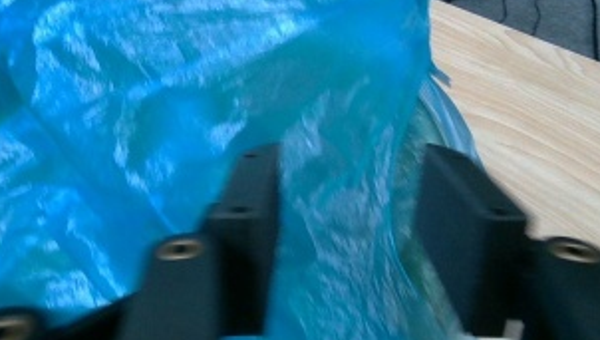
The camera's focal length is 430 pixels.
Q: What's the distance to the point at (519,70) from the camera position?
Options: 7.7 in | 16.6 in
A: 16.6 in
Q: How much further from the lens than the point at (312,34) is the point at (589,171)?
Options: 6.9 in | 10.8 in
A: 6.9 in
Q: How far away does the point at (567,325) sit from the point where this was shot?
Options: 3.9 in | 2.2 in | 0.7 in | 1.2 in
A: 2.2 in
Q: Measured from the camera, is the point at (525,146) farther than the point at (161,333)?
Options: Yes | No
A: Yes
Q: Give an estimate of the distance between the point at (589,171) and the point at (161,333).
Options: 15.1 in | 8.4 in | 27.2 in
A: 15.1 in
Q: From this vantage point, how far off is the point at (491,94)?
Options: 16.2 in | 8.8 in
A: 16.2 in
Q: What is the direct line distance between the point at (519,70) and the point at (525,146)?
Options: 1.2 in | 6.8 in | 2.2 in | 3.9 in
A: 3.9 in
